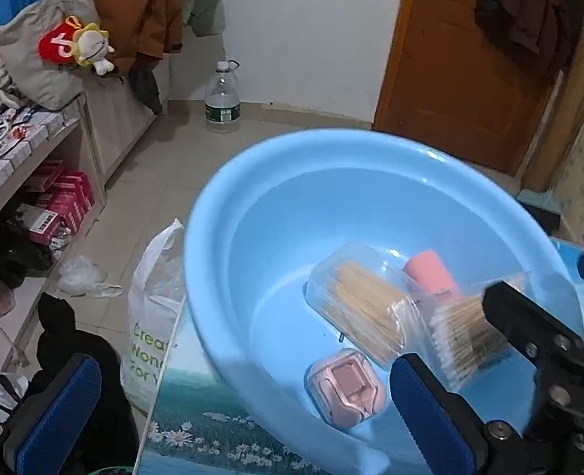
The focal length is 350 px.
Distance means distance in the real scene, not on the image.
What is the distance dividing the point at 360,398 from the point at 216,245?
0.396 ft

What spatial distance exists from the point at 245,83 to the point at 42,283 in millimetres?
1204

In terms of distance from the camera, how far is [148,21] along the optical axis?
748 millimetres

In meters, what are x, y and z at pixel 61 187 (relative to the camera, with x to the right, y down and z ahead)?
(-0.687, -0.162, 0.872)

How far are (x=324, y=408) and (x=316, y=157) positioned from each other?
6.91 inches

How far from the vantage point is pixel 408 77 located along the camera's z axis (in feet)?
4.544

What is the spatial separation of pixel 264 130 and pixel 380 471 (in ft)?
5.097

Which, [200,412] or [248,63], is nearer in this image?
[200,412]

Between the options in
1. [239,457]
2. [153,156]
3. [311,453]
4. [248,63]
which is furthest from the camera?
[248,63]

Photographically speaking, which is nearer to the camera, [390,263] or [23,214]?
[390,263]

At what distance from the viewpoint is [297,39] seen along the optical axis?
1.323 meters

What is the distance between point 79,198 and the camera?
903 mm

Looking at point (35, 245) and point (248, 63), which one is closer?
point (35, 245)

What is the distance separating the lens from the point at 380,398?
0.187 metres

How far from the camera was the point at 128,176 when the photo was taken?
47.29 inches

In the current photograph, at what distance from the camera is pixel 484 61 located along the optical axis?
126.1cm

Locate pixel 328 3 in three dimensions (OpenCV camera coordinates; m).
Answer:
(0.184, -0.965, 1.197)

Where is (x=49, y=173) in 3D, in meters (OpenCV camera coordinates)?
(-0.720, -0.205, 0.847)

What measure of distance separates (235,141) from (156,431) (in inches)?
54.74

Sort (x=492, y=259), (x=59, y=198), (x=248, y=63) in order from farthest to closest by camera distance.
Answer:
(x=248, y=63)
(x=59, y=198)
(x=492, y=259)

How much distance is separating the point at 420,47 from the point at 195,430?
1581 millimetres

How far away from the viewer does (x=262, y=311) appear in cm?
24.0

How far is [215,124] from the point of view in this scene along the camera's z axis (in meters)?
1.455
